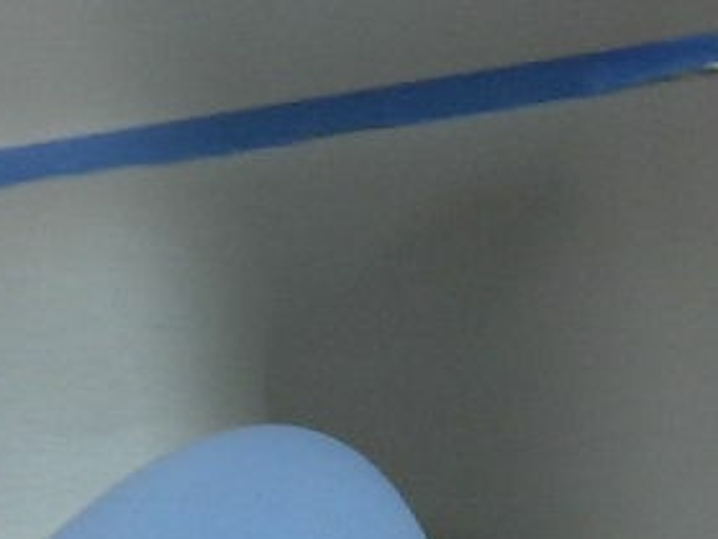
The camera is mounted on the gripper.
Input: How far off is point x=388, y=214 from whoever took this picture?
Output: About 25.8 centimeters.
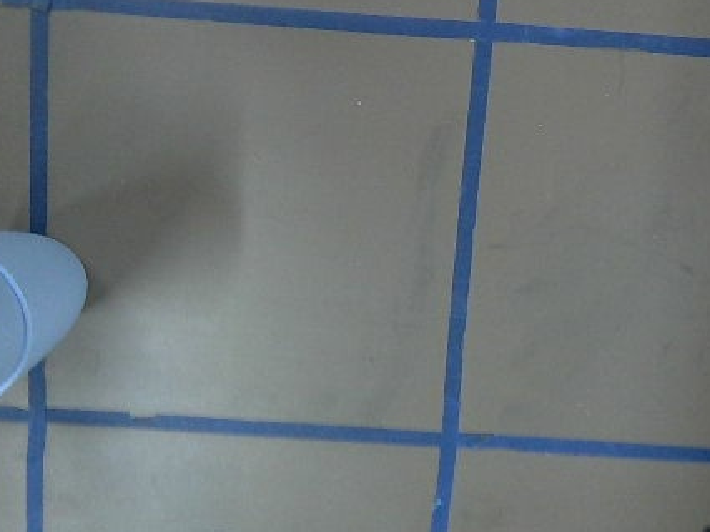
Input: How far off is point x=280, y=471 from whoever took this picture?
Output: About 46.8 centimeters.
